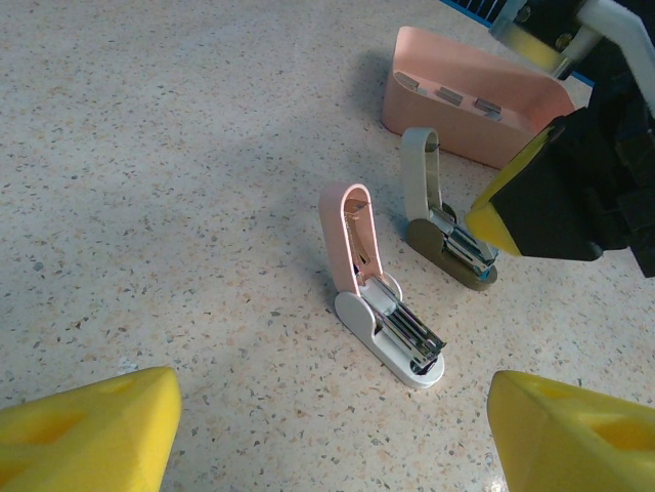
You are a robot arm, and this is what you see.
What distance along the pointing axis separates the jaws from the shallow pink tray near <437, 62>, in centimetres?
~38.5 cm.
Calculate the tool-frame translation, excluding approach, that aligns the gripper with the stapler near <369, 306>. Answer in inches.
Right: 0.7 in, then down: 1.8 in.
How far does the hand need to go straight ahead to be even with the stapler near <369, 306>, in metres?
~0.099 m.
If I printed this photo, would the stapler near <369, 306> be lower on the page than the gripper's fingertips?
No.
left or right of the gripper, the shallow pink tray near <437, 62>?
Right.
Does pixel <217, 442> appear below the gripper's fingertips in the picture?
Yes.
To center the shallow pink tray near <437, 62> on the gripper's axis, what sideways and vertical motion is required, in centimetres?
Right: 10.5 cm, then up: 5.5 cm.
